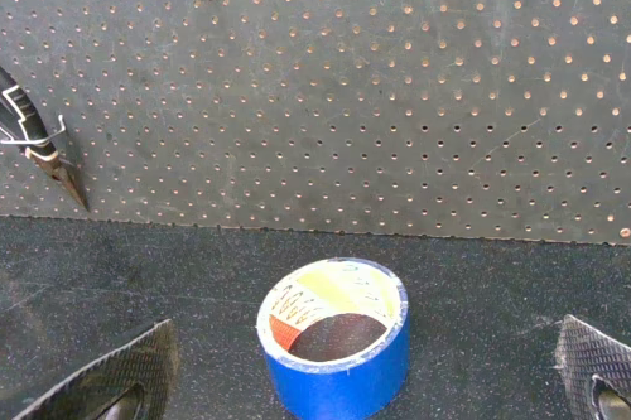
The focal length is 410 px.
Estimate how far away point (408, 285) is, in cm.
32.9
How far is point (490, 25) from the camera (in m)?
0.29
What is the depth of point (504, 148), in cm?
33.3
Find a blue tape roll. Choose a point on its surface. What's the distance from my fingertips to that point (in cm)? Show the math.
Where the fingertips would meet: pixel (368, 323), depth ≈ 9.9 cm
Blue tape roll: pixel (340, 389), depth ≈ 21.8 cm
Ahead = object depth − fingertip depth = 21.8 − 9.9 = 11.9 cm
Right of the fingertips ≈ -1.5 cm
Down from the fingertips ≈ 7.1 cm
Total distance = √(ahead² + right² + down²) = √(11.9² + (-1.5)² + 7.1²) = 13.9 cm
